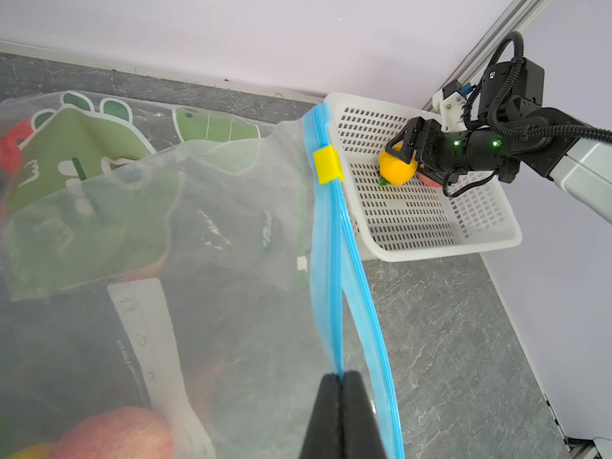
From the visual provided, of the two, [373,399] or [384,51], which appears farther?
[384,51]

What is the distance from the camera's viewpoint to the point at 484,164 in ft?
1.166

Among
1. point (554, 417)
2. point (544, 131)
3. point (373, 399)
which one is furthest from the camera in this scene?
point (554, 417)

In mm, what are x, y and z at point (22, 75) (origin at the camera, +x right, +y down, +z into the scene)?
(-349, -179, 392)

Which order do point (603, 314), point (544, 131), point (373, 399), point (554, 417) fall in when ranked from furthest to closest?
point (554, 417)
point (603, 314)
point (544, 131)
point (373, 399)

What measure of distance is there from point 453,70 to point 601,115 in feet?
0.978

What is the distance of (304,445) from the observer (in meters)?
0.068

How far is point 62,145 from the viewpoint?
0.922 feet

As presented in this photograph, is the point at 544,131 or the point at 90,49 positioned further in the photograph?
the point at 90,49

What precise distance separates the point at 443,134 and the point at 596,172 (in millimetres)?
199

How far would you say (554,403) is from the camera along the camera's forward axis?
522mm

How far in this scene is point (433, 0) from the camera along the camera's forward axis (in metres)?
0.486

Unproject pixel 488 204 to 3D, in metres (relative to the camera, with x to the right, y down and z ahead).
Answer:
(0.346, -0.044, 0.512)

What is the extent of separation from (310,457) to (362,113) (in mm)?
486

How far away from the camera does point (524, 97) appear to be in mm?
306

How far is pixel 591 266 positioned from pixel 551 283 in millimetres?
69

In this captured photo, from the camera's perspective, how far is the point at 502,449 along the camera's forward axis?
41.2cm

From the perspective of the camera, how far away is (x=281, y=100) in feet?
1.811

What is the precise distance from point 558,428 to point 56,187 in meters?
0.777

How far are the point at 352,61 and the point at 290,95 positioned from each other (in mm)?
136

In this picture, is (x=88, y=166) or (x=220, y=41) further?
(x=220, y=41)

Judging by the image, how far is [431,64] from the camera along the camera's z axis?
1.980 feet

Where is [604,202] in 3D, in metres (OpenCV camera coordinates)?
(0.271, -0.023, 0.235)
